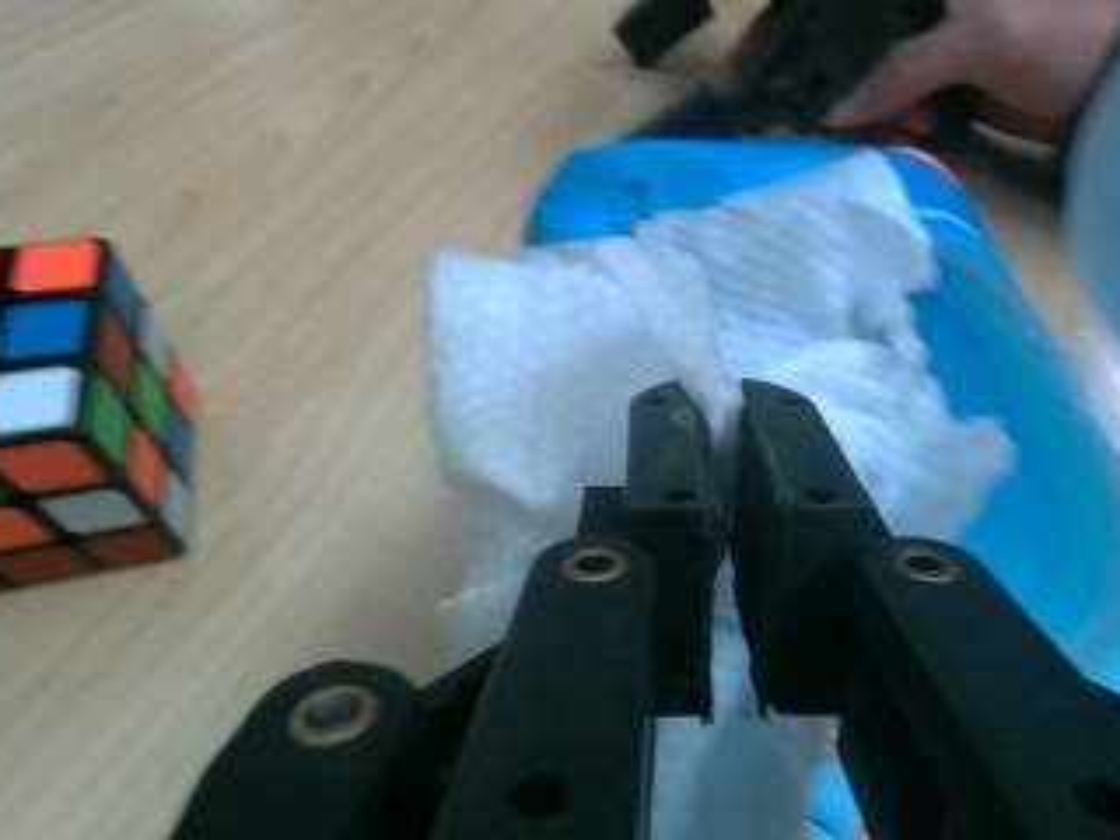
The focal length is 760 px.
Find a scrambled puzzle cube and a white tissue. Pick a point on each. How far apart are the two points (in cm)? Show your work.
Scrambled puzzle cube: pixel (47, 400), depth ~ 14.7 cm
White tissue: pixel (754, 288), depth ~ 15.2 cm
Offset across the image ~ 14.0 cm
Depth offset = 15.2 - 14.7 = 0.5 cm
Distance = sqrt(offset across the image**2 + depth offset**2) = sqrt(14.0**2 + 0.5**2) = 14.0 cm
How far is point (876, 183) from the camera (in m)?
0.17
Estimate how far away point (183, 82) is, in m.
0.30
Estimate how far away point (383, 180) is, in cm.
27.9
